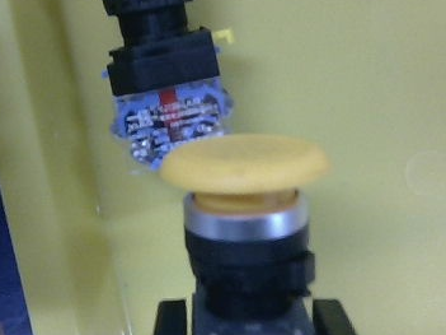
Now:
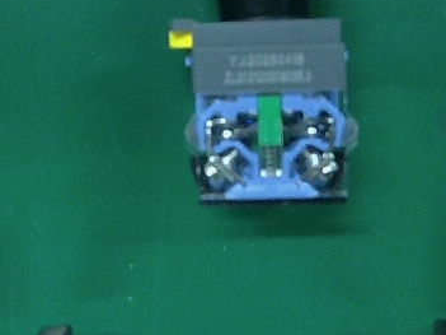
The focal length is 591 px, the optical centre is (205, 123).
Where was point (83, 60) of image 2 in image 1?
out of view
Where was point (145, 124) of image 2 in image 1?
out of view
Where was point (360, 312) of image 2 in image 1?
out of view
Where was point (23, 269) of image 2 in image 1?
out of view
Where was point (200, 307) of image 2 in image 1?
out of view
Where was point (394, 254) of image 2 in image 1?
out of view
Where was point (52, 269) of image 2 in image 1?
out of view
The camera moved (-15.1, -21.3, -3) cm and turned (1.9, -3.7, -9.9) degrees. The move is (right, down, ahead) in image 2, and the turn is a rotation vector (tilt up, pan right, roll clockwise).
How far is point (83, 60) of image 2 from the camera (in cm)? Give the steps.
Same point in image 1: out of view, so can't triangulate
Depth ≈ 15.2 cm
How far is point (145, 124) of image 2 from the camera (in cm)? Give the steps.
Same point in image 1: out of view, so can't triangulate
Depth ≈ 15.3 cm
